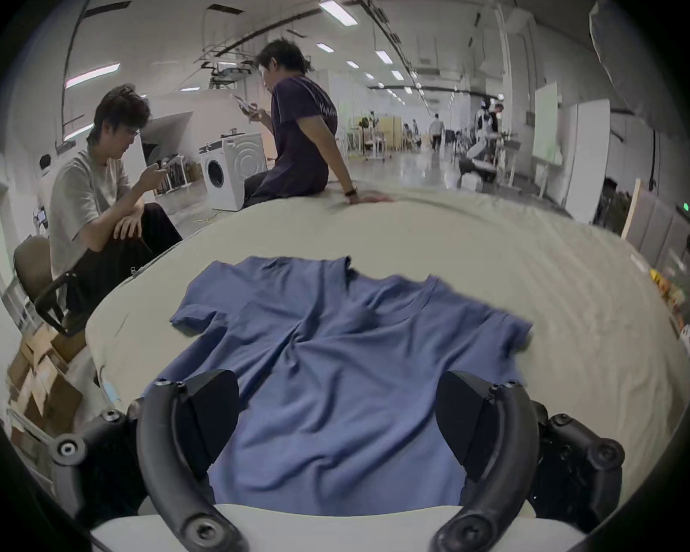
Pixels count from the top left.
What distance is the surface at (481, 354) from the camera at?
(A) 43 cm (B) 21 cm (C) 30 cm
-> B
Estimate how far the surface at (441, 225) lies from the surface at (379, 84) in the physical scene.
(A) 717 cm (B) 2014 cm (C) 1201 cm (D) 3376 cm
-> A
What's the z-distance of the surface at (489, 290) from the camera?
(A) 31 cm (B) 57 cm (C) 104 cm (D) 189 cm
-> A
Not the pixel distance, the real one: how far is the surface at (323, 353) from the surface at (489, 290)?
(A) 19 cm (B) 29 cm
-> B
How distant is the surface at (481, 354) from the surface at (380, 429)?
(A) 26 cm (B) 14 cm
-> B
